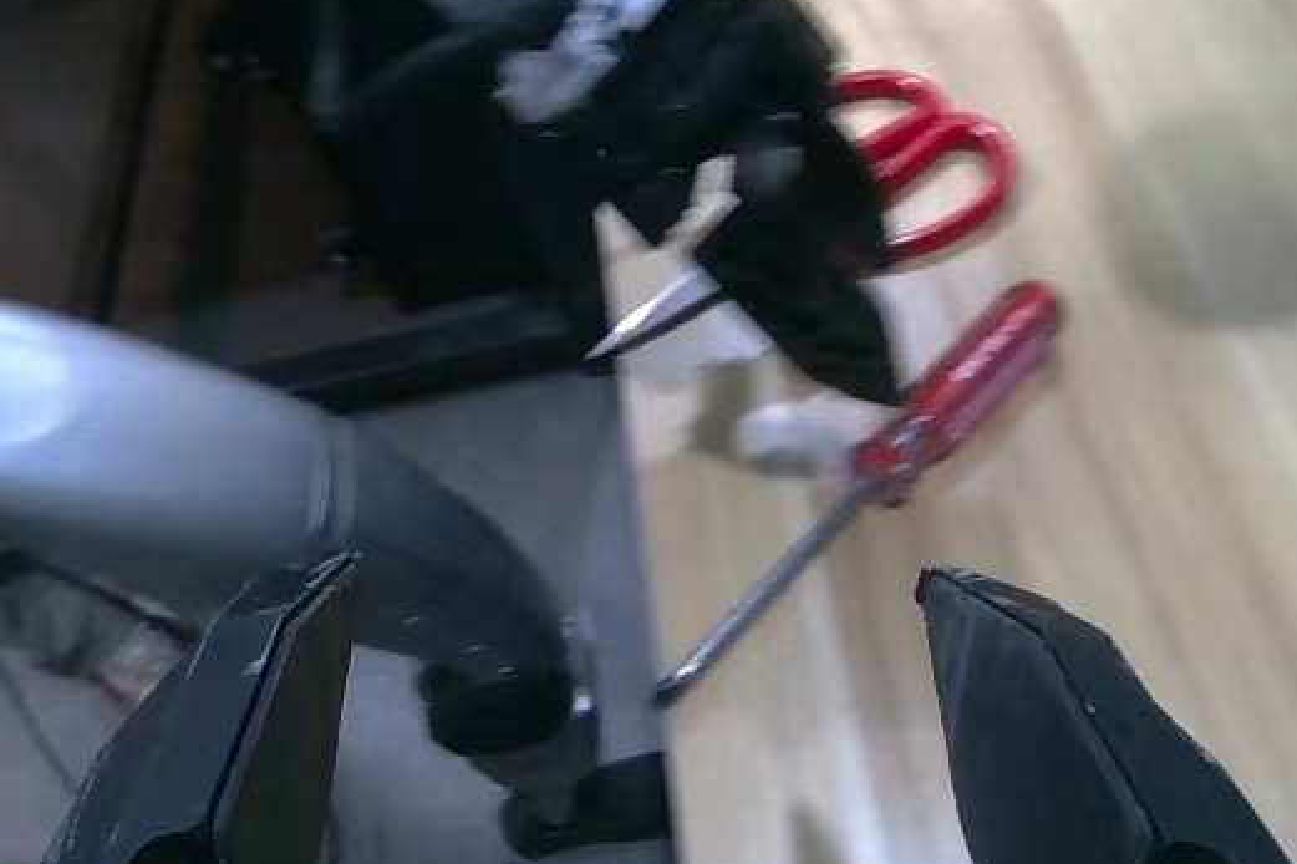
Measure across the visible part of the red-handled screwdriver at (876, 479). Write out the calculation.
True size ≈ 17.4 cm
Edge pixels: (659, 708), (1053, 294)
Size in the image = √((1053 - 659)² + (708 - 294)²) = 572 px
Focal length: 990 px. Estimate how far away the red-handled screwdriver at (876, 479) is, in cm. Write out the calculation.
Distance from the camera = focal length × true size / size in the image = 990 × 17.4 / 572 = 30.1 cm
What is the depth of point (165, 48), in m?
1.579
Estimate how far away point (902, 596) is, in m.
0.284
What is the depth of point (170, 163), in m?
1.447
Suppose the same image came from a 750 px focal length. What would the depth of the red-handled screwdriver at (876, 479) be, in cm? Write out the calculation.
Distance from the camera = focal length × true size / size in the image = 750 × 17.4 / 572 = 22.8 cm
